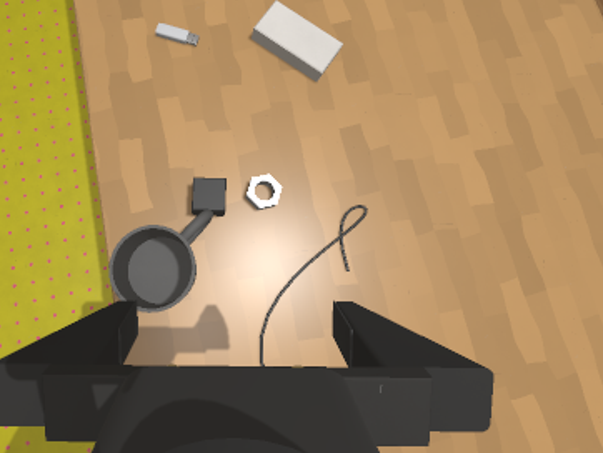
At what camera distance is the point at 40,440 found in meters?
1.024

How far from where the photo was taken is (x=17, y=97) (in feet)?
3.611

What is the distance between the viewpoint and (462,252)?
0.476 meters

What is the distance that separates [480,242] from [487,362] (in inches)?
4.67

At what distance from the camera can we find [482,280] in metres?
0.477

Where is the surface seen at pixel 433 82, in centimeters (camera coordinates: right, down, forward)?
(14.7, -16.9, 49.8)

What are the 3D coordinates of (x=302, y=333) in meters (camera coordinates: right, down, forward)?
(-0.004, 0.103, 0.424)

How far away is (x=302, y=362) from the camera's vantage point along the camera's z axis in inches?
16.56

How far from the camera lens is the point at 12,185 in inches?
42.14

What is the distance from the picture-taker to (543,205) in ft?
1.663

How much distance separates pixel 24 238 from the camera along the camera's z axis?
1.064m

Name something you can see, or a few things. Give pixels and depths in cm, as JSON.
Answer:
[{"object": "block", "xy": [295, 40], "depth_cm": 43.9}, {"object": "cube", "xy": [209, 195], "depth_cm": 38.5}, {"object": "plug", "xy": [177, 34], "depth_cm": 42.2}, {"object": "nut", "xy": [270, 185], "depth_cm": 42.5}, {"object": "mug", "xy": [157, 263], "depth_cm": 39.3}]
